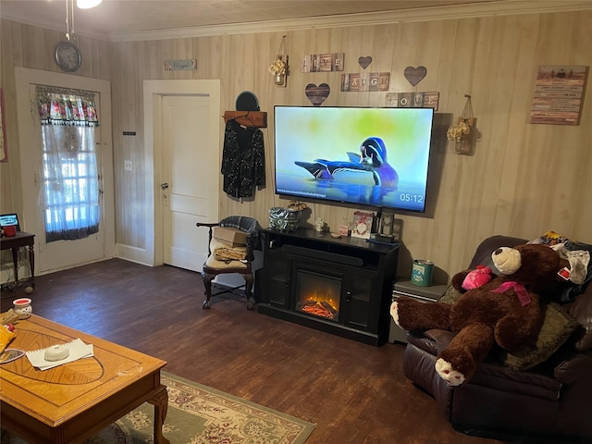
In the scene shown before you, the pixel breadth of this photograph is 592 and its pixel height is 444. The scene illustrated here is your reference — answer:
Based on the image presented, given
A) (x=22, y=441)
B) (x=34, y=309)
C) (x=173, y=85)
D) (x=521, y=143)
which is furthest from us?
(x=173, y=85)

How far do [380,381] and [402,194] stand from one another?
143cm

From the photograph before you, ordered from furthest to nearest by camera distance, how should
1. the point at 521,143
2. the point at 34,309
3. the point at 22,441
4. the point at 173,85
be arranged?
the point at 173,85
the point at 34,309
the point at 521,143
the point at 22,441

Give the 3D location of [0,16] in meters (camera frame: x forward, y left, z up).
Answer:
(4.02, 2.67, 1.86)

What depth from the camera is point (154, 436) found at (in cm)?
211

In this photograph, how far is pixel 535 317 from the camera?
231 centimetres

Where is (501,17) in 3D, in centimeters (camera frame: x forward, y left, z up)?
(314, -145, 145)

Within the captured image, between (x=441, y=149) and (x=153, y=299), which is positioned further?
(x=153, y=299)

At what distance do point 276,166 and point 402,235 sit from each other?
4.23 ft

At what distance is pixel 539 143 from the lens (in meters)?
3.14

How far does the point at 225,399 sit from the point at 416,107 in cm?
243

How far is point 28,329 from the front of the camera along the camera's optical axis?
2.32 metres

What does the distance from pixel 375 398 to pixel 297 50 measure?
9.61ft

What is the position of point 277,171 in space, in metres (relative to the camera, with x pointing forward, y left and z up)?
(4.08, 0.17, 0.46)

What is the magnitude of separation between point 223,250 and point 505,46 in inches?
109

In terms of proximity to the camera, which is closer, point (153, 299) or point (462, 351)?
point (462, 351)

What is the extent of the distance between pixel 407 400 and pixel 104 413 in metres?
1.78

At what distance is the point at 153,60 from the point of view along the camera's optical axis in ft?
15.7

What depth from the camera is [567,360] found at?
2260mm

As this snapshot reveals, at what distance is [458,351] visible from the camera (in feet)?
7.34

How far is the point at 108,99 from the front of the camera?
508 cm

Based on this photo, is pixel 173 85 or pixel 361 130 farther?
pixel 173 85

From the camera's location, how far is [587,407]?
2332 mm
